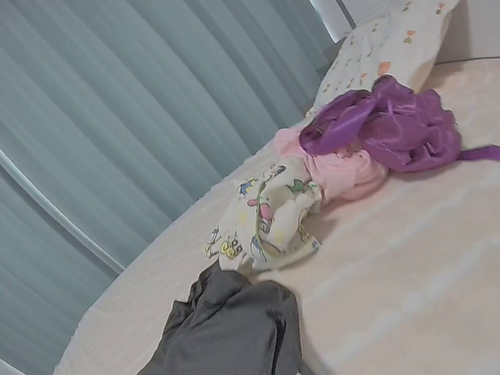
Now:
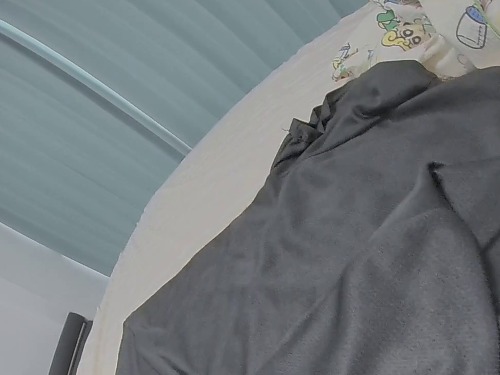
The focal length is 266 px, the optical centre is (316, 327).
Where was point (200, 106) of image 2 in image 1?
[132, 229]
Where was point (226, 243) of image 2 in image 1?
out of view
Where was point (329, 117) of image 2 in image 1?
[200, 294]
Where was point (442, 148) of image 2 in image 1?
[240, 338]
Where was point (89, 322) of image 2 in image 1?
out of view
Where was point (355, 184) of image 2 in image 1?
[200, 360]
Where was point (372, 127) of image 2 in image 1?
[216, 313]
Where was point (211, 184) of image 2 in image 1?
[132, 325]
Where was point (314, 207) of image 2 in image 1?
[180, 373]
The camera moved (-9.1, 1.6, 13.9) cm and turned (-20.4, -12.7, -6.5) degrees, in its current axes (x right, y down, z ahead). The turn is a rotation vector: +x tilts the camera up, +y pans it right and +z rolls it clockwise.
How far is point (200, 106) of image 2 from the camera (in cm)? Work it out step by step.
Match in image 1: (132, 229)
Lens distortion: too large to triangulate
Depth ≈ 109.0 cm
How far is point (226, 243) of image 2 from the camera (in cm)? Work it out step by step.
Match in image 1: out of view, so can't triangulate
Depth ≈ 26.2 cm
